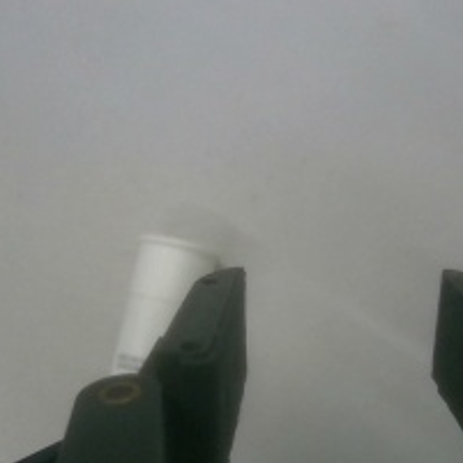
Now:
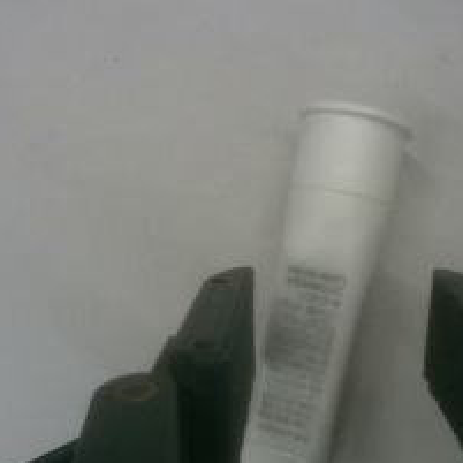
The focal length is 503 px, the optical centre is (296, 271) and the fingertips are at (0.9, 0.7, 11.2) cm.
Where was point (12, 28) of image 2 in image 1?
out of view
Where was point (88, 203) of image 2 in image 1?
out of view
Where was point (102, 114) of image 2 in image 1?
[5, 236]
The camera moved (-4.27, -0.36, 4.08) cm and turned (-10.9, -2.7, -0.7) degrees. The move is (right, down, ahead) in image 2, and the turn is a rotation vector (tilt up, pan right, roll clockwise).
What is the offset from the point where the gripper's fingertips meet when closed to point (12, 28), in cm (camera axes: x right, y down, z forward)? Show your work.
Same point in image 1: out of view, so can't triangulate
Depth: about 15.5 cm
Right of the camera: about -8.9 cm
Down from the camera: about -7.6 cm
From the fingertips = (right, down, depth) - fingertips = (-8.9, -7.6, 15.5) - (0.9, 0.7, 11.2) = (-9.8, -8.3, 4.3) cm
Would the fingertips close on that exact spot? no
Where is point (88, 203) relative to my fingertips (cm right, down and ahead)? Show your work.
Same point in image 1: out of view, so can't triangulate
Depth: about 14.8 cm
Right of the camera = (x - centre x) * depth / focal length = (88 - 296) * 14.8 / 503 = -6.1 cm
Down from the camera = (y - centre y) * depth / focal length = (203 - 271) * 14.8 / 503 = -2.0 cm
From the fingertips = (right, down, depth) - fingertips = (-6.1, -2.0, 14.8) - (0.9, 0.7, 11.2) = (-7.0, -2.7, 3.6) cm
Would the fingertips close on that exact spot? no
